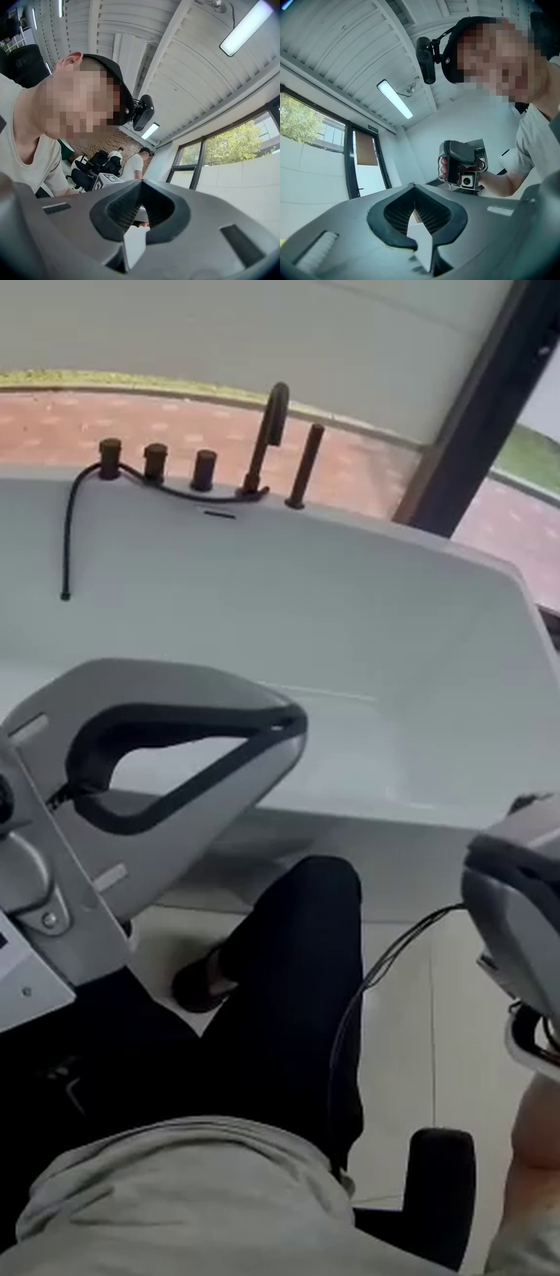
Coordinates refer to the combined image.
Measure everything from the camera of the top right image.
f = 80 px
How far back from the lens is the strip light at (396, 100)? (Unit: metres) 1.41
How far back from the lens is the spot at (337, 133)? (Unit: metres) 1.08
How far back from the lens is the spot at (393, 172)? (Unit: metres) 1.69
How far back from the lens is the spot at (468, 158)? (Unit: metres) 0.17
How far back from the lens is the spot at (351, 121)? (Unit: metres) 1.45
